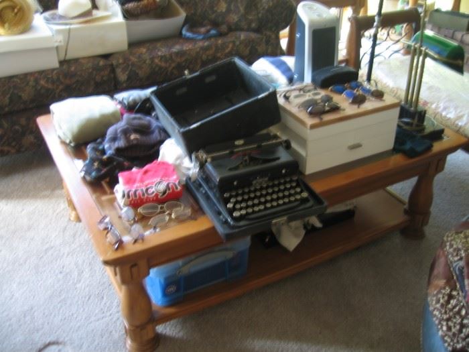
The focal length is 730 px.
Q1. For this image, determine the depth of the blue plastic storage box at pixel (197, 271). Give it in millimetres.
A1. Looks like 1944 millimetres.

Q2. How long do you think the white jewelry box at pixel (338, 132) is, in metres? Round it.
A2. Roughly 0.34 metres.

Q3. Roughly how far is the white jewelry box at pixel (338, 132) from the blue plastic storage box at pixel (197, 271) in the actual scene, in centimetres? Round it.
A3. Around 53 centimetres, point to point.

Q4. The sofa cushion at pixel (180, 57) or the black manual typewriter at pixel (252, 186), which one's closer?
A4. Closer: the black manual typewriter

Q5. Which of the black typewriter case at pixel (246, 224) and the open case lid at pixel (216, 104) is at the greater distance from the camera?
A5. The open case lid is deeper.

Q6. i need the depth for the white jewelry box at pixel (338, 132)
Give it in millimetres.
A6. 1950 millimetres from the camera.

